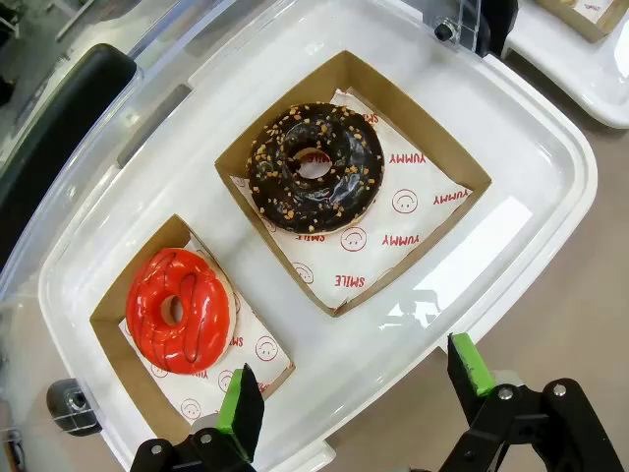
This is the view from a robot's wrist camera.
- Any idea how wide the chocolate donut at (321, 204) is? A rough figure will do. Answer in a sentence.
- The real width of the chocolate donut at (321, 204) is roughly 9 cm.
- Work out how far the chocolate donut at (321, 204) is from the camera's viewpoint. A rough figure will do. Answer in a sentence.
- The picture puts the chocolate donut at (321, 204) at a depth of 22 cm.
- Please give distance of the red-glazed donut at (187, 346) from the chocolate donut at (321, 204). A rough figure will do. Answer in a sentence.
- In the real scene, the red-glazed donut at (187, 346) and the chocolate donut at (321, 204) are separated by 13 cm, point to point.
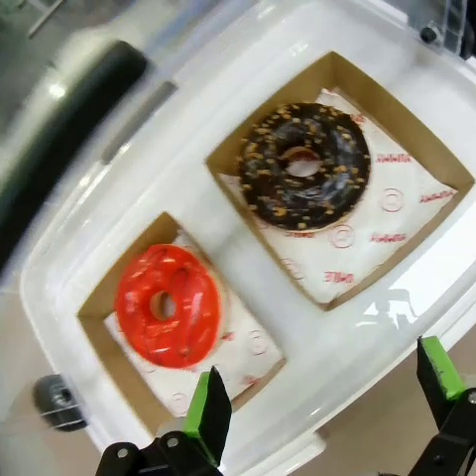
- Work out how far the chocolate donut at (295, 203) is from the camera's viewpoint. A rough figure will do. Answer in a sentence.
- The picture puts the chocolate donut at (295, 203) at a depth of 23 cm.
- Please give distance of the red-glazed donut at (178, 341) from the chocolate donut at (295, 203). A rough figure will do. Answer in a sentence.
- In the real scene, the red-glazed donut at (178, 341) and the chocolate donut at (295, 203) are separated by 13 cm, point to point.
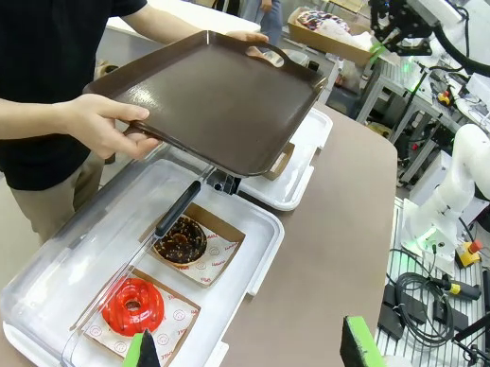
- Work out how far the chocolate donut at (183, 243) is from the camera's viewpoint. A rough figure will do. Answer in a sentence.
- The picture puts the chocolate donut at (183, 243) at a depth of 57 cm.
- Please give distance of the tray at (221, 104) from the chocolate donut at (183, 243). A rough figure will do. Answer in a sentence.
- In the real scene, the tray at (221, 104) and the chocolate donut at (183, 243) are separated by 24 cm, point to point.
